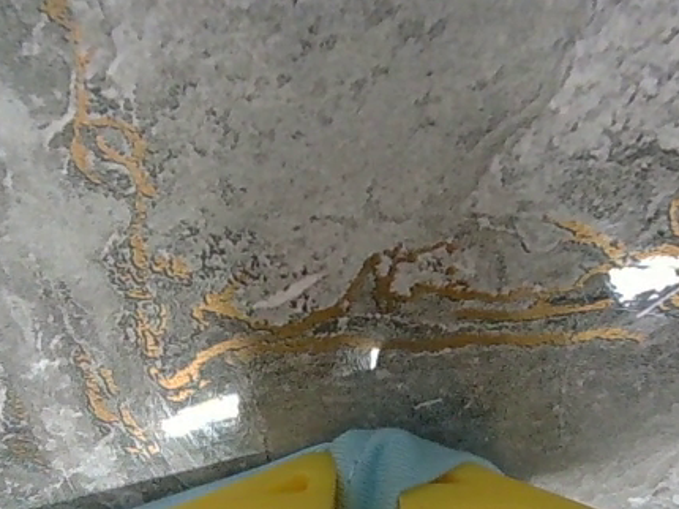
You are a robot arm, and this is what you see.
Which ways, and how much each, should the gripper shift so its fingertips land on the fabric seen at (379,463) (cm)? No need to be exact.

Right by 0 cm, up by 1 cm and back by 1 cm.

